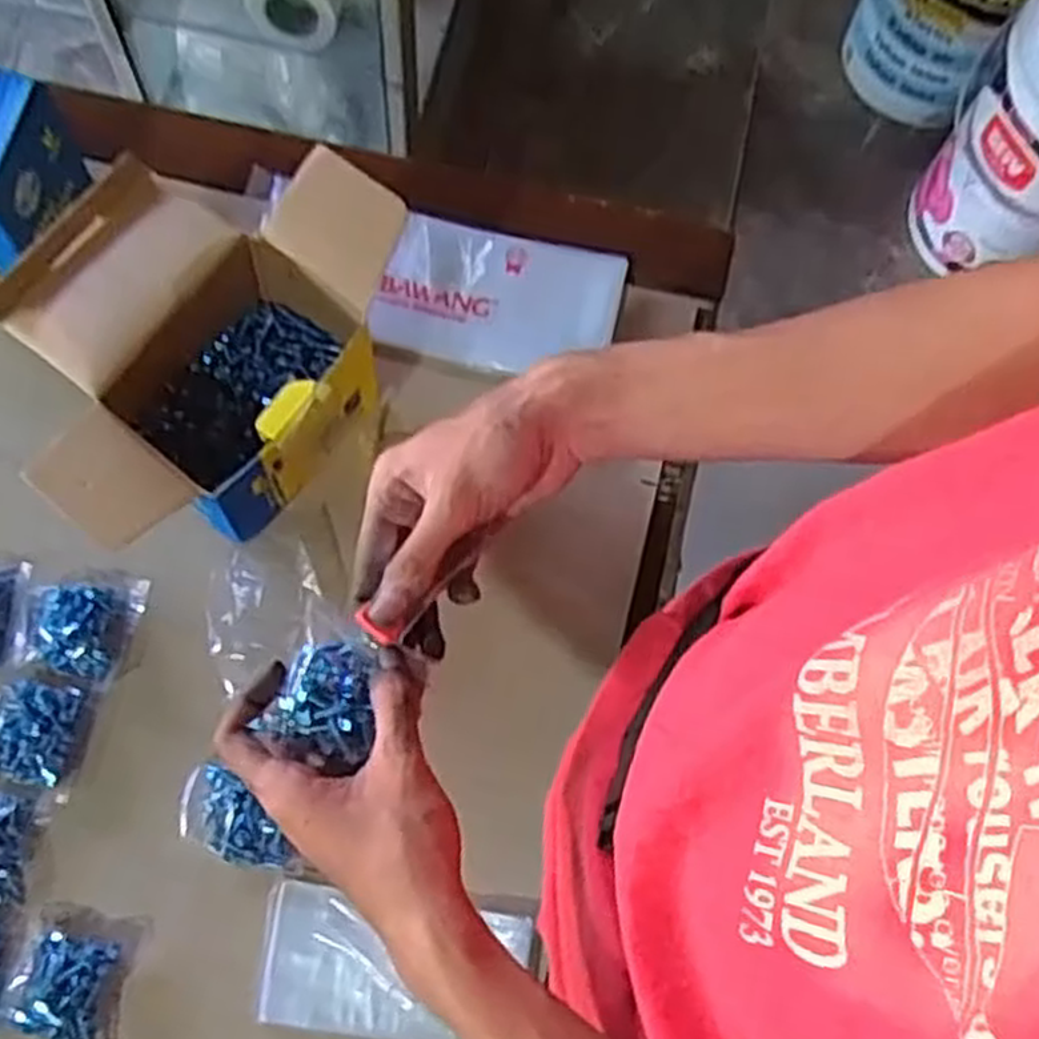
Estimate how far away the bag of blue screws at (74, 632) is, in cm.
63.4
